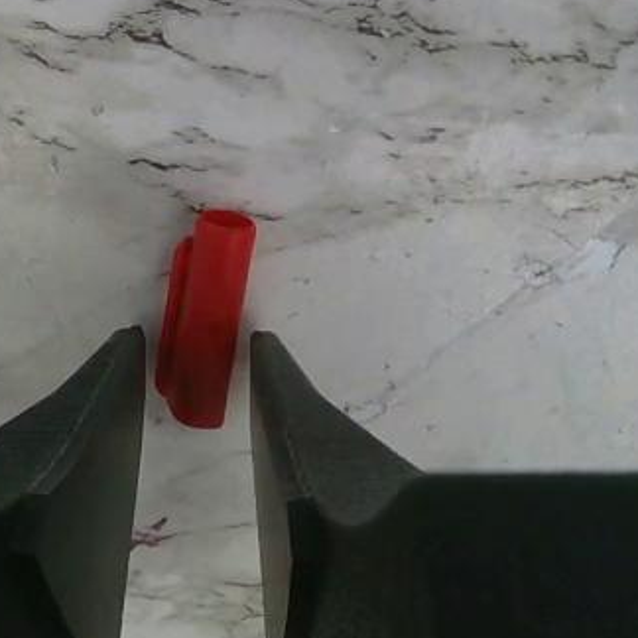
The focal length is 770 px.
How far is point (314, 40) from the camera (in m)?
0.132
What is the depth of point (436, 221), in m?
0.146
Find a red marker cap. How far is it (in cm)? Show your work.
Location: (213, 260)
Opposite edges: (166, 311), (239, 324)
Size in pixels = √((239 − 166)² + (324 − 311)²) = 74 px
Physical size ≈ 1.4 cm
Depth = focal length × physical size ÷ size in pixels = 770 × 1.4 ÷ 74 = 14.6 cm
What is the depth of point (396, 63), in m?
0.134
